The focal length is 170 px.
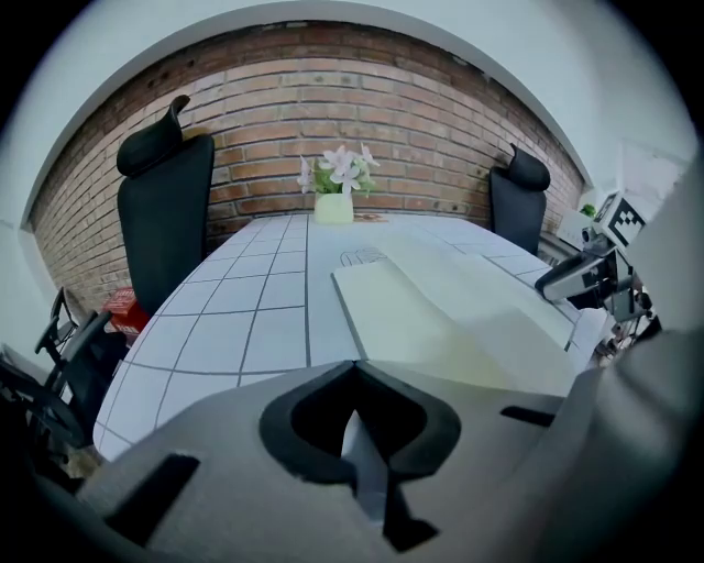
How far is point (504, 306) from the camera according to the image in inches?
6.37

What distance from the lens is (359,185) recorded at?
35.9cm

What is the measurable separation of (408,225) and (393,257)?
227mm

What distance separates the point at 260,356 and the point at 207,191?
39.5 centimetres

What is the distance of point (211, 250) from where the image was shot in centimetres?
53.9

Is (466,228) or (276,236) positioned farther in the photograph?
(466,228)

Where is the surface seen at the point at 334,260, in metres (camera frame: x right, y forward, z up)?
(-0.025, 0.247, 0.029)

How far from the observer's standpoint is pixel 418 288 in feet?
0.631

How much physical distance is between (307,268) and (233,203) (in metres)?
0.499

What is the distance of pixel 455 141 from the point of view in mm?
480

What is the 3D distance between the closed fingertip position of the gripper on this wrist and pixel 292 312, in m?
0.081

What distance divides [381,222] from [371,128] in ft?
1.127

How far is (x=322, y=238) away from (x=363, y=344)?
251 millimetres

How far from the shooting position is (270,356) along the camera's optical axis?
113 millimetres

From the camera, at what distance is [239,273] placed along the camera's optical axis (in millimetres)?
208

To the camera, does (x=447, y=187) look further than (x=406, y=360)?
Yes

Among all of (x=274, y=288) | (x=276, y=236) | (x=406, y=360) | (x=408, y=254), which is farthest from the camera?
(x=276, y=236)

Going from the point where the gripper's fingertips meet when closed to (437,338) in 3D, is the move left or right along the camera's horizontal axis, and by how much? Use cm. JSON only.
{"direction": "right", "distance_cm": 6.8}

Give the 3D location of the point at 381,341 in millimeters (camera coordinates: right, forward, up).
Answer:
(24, 131, -51)

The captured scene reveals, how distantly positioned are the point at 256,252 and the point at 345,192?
9.04 inches

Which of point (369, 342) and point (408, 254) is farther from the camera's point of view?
point (408, 254)

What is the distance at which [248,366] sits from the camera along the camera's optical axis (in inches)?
4.06

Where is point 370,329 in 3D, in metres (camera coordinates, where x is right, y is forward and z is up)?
(0.016, 0.141, -0.044)

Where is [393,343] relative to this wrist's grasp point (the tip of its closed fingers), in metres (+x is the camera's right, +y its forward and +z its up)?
(0.026, 0.019, 0.000)

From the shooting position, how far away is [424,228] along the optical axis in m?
0.426

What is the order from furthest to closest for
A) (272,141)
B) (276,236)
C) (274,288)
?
(272,141)
(276,236)
(274,288)
